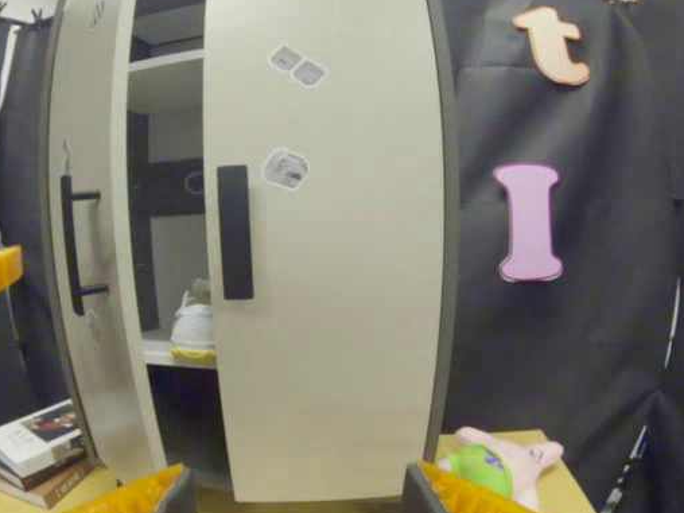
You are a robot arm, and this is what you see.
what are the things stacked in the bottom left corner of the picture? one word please books
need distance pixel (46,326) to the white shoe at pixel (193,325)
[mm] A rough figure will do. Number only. 835
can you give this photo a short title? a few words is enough partly open cabinet with a shoe inside
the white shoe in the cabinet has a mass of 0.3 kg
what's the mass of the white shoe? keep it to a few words 0.3 kg
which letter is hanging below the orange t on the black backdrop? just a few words a pink letter i
